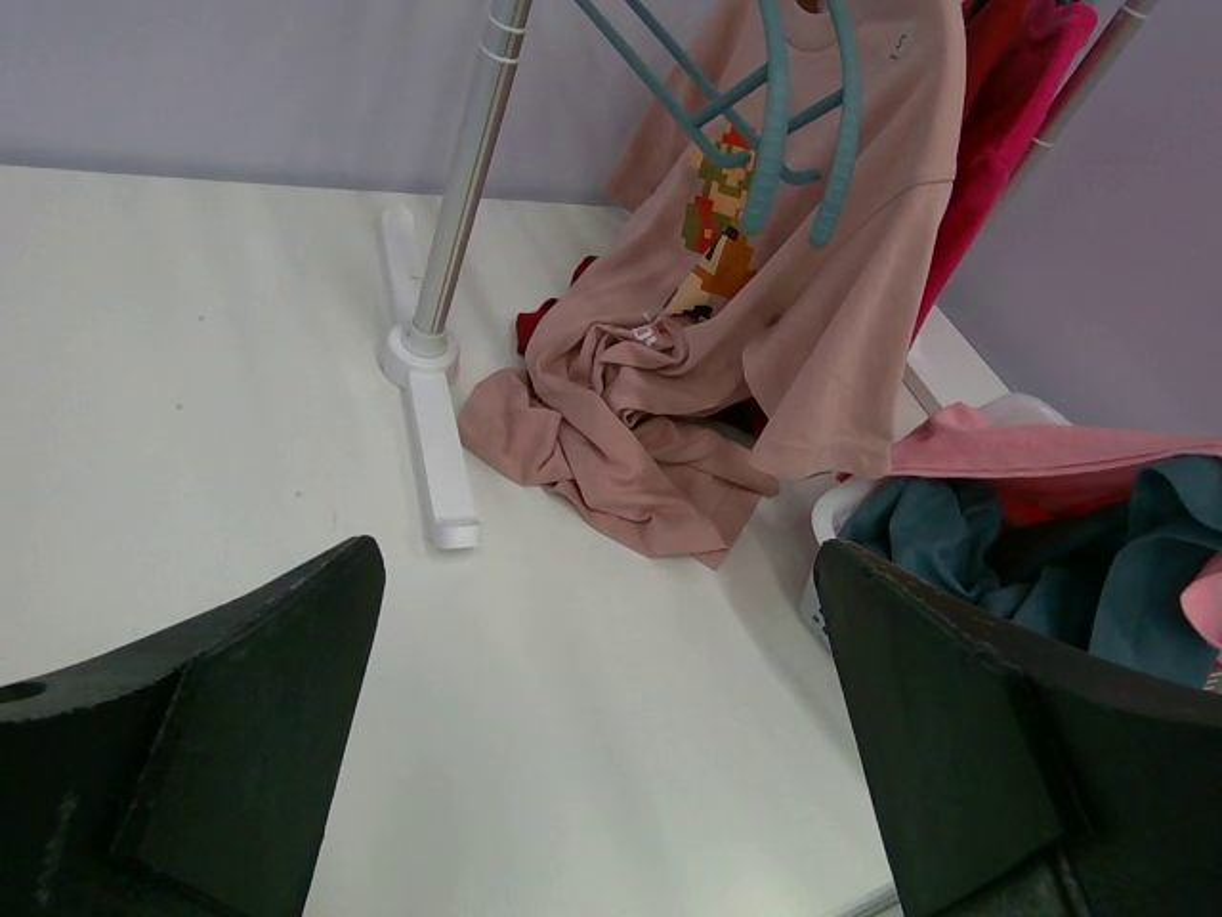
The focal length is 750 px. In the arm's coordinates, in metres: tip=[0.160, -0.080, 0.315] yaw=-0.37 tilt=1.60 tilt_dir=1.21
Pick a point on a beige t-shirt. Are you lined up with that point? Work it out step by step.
Beige t-shirt: at (701, 316)
Where the gripper would land, going straight down: (421, 897)
Error right in the picture: about 0.119 m
Error up in the picture: about 0.345 m
Picture right, in the arm's axes = (cos(yaw), sin(yaw)) = (cos(-0.37), sin(-0.37)) = (0.932, -0.362)
Picture up, in the arm's axes = (-sin(yaw), cos(yaw)) = (0.362, 0.932)
Move = error right * picture right + error up * picture up = 0.119 * (0.932, -0.362) + 0.345 * (0.362, 0.932) = (0.236, 0.278) m
Goal = tip + move = (0.160, -0.080) + (0.236, 0.278) = (0.396, 0.198) m
Length of the move = sqrt(0.236^2 + 0.278^2) = 0.365 m
Lined up (within 0.02 m)? 0.365 >= 0.02, so no
